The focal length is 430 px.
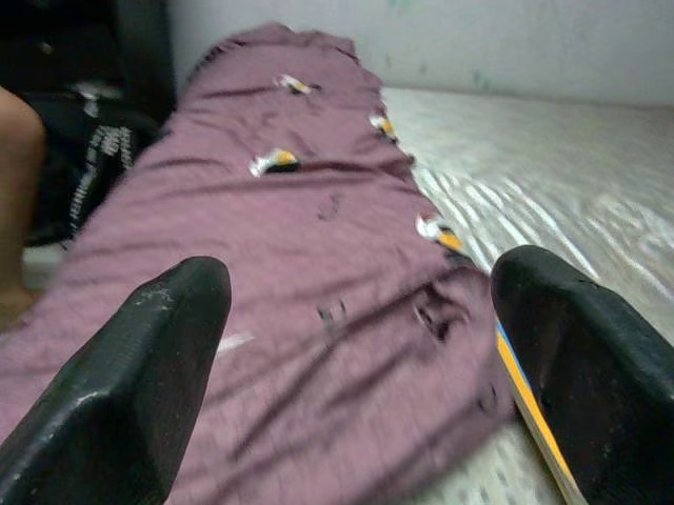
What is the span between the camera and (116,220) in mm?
547

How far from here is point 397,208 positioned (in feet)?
2.035

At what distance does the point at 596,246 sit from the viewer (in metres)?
0.630

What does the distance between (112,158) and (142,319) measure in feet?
3.677

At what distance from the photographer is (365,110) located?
3.263ft

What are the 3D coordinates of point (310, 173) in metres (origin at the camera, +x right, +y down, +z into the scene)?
(-0.047, -0.125, 0.681)

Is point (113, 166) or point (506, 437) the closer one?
point (506, 437)

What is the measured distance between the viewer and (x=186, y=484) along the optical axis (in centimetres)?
24.0

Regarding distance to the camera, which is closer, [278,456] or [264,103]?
[278,456]

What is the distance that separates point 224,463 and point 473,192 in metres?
0.634

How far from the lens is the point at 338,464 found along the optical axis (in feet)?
0.878

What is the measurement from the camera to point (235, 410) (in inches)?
10.80

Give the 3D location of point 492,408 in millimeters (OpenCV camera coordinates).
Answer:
(117, 120, 327)

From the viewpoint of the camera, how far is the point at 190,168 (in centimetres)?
69.3

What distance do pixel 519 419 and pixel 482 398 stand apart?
6.8 cm

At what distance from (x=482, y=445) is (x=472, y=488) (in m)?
0.033

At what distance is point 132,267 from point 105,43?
2.539ft

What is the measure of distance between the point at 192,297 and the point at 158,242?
0.457 metres

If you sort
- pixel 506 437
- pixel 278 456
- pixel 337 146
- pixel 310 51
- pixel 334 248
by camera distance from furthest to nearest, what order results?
pixel 310 51, pixel 337 146, pixel 334 248, pixel 506 437, pixel 278 456

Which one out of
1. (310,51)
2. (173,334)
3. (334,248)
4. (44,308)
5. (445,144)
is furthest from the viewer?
(310,51)

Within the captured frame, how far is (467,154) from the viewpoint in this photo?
0.917 m

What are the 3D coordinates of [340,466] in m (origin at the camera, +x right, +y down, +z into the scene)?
(0.001, 0.134, 0.267)

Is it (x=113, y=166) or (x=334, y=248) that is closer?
(x=334, y=248)
